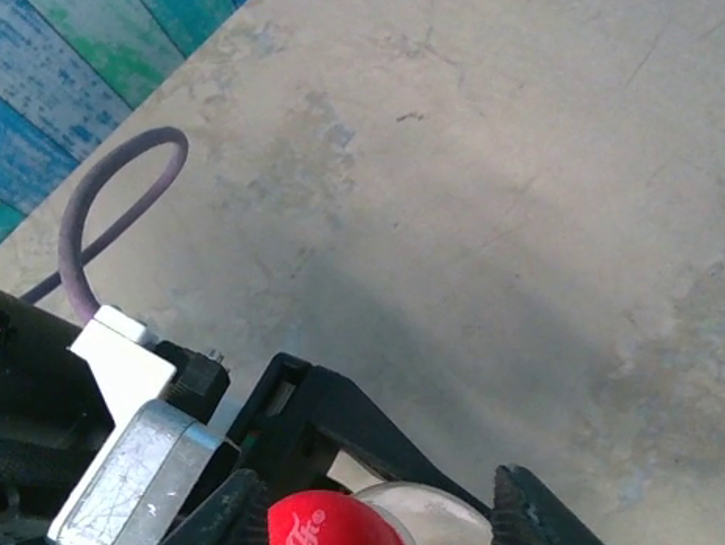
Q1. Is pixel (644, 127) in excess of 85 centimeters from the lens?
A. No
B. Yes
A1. A

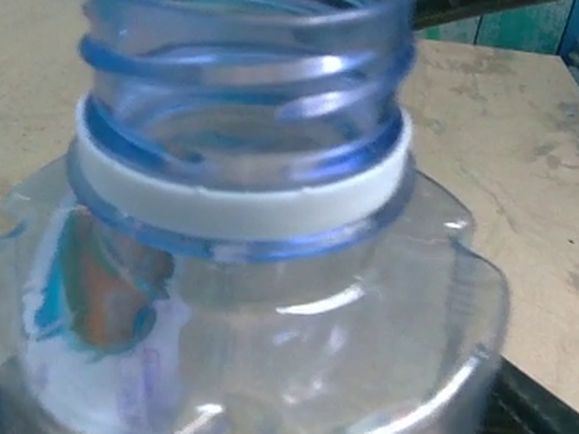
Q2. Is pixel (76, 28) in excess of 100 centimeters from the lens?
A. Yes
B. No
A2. B

